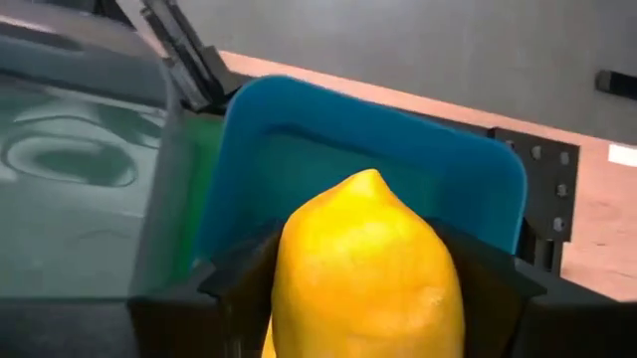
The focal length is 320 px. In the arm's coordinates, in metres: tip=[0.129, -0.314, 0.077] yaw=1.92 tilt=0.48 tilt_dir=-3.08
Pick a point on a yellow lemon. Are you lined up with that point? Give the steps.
Yellow lemon: at (368, 268)
Going straight down, the gripper lands at: (346, 234)
Offset right in the picture ~ -0.004 m
Offset up in the picture ~ -0.005 m
Picture right, in the arm's axes = (cos(yaw), sin(yaw)) = (cos(1.92), sin(1.92)) = (-0.342, 0.940)
Picture up, in the arm's axes = (-sin(yaw), cos(yaw)) = (-0.940, -0.342)
Move = offset right * picture right + offset up * picture up = -0.004 * (-0.342, 0.940) + (-0.005) * (-0.940, -0.342) = (0.006, -0.002) m
Goal = tip + move = (0.129, -0.314) + (0.006, -0.002) = (0.135, -0.316) m
Length of the move = sqrt(0.006**2 + (-0.002)**2) = 0.006 m
Lined up (within 0.02 m)? 0.006 < 0.02, so yes
